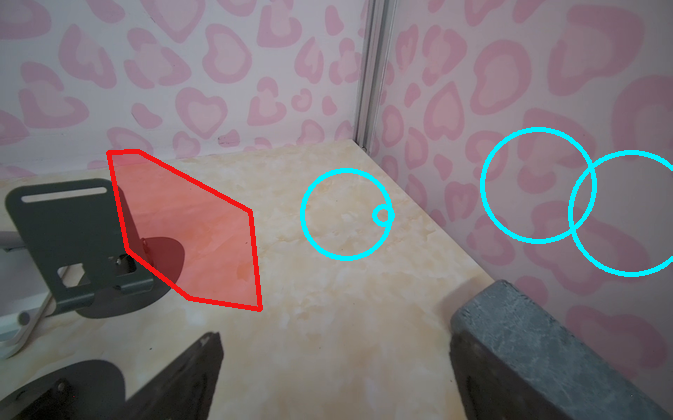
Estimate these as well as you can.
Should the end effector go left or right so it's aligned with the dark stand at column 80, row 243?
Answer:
Left
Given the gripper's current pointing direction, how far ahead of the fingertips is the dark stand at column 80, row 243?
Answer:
7.6 centimeters
